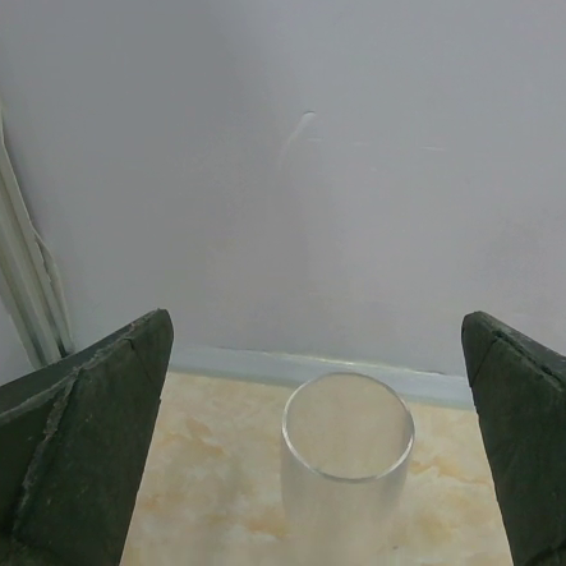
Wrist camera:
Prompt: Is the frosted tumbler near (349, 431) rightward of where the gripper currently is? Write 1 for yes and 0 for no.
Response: 1

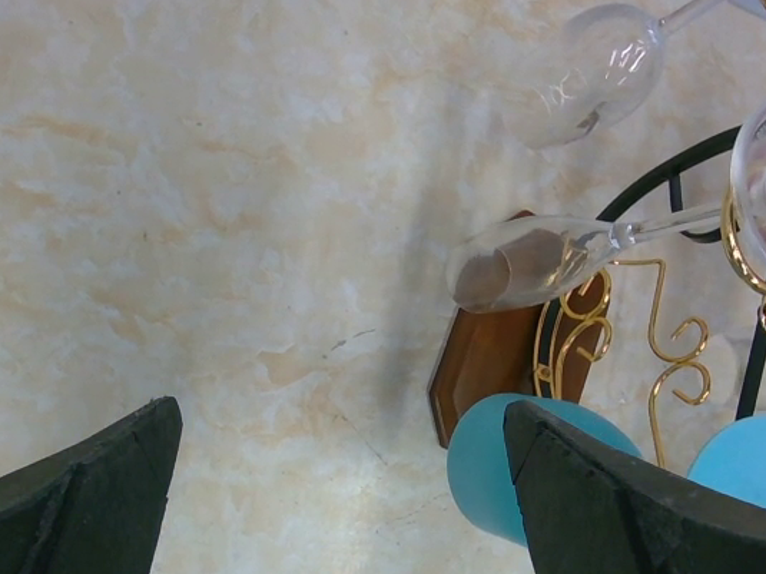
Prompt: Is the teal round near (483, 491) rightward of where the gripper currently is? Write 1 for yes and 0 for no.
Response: 1

